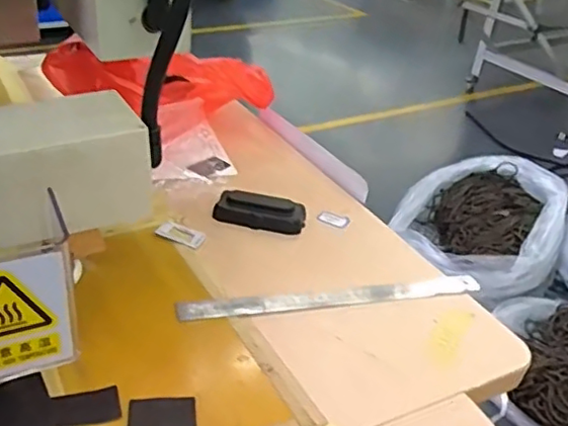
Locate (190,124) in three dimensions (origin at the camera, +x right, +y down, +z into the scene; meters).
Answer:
(-0.134, -0.126, 0.883)

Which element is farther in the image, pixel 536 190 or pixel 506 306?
pixel 536 190

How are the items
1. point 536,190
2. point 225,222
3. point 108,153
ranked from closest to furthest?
1. point 108,153
2. point 225,222
3. point 536,190

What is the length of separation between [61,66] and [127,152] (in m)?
0.356

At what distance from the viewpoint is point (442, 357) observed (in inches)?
23.53

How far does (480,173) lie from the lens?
2297 millimetres

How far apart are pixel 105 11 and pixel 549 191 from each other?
178.5 cm

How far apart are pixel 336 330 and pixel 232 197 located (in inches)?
9.00

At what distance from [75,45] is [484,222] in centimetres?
154.4

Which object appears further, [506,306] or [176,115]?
[506,306]

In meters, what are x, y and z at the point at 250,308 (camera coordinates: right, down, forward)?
(-0.034, 0.096, 0.620)

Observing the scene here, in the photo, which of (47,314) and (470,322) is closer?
(47,314)

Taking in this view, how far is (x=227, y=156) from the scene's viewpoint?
0.893 meters

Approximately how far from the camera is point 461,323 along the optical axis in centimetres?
63.7

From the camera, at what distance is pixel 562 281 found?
6.379ft

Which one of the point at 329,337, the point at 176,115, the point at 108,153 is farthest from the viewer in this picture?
the point at 176,115

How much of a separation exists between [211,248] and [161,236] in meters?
0.058

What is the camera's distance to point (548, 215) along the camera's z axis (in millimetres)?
1968

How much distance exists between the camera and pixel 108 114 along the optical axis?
0.602 m

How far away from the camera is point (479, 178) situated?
226.4cm

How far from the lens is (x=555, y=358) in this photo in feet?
4.996

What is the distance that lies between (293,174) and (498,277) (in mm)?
1143

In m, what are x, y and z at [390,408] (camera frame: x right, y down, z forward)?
(0.091, 0.168, 0.539)
